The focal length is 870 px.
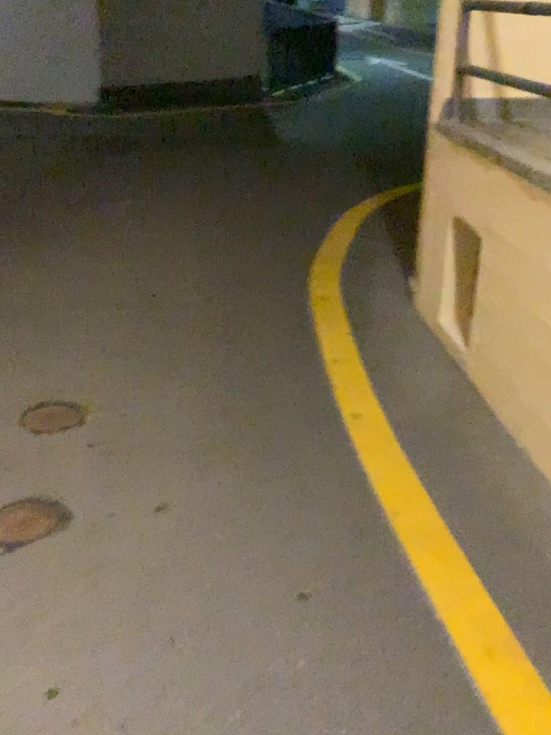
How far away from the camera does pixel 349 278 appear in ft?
15.0

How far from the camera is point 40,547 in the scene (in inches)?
94.4

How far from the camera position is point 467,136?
135 inches

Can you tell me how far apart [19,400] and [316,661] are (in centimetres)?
168

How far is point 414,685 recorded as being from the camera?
77.6 inches

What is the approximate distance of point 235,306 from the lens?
4.17m

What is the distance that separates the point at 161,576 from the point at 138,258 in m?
2.81

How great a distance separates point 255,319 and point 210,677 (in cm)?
225

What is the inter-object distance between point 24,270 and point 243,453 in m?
2.25

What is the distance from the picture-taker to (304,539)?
8.13ft

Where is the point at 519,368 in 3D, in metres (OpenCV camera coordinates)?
(0.84, 0.00, 3.02)

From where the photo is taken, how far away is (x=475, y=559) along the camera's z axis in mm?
2404

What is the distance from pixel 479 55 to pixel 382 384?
1552 mm

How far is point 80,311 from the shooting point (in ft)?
13.4

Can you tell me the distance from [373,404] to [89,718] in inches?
67.2

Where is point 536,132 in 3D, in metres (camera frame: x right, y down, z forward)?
(0.99, -0.90, 3.30)

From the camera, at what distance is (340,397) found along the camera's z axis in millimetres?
3317

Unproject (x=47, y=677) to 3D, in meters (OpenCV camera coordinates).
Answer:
(-0.51, 0.70, 1.96)
